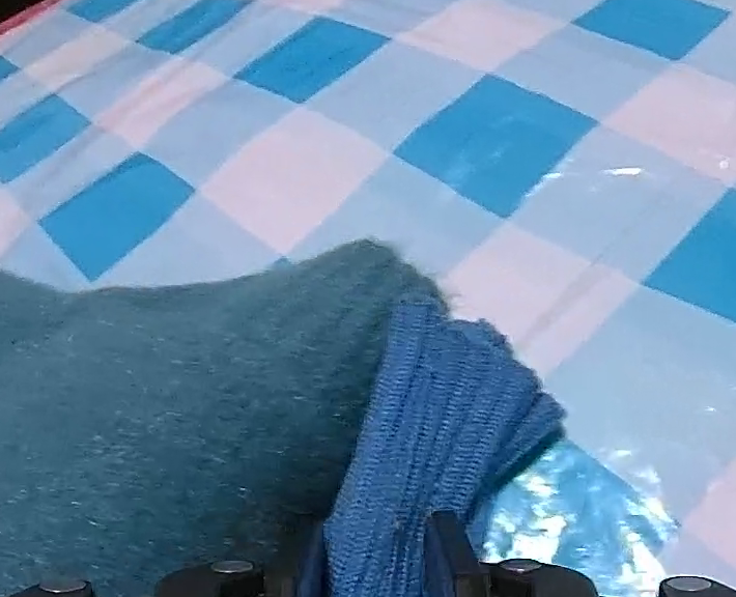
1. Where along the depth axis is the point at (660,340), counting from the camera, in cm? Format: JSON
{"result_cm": 20.4}
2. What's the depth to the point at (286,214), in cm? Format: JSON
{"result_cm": 27.8}
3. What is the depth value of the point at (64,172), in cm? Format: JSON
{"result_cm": 33.9}
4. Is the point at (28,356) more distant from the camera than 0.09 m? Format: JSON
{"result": true}
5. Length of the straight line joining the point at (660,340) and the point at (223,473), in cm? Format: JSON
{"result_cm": 12.5}
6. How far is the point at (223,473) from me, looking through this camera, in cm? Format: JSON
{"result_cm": 15.4}
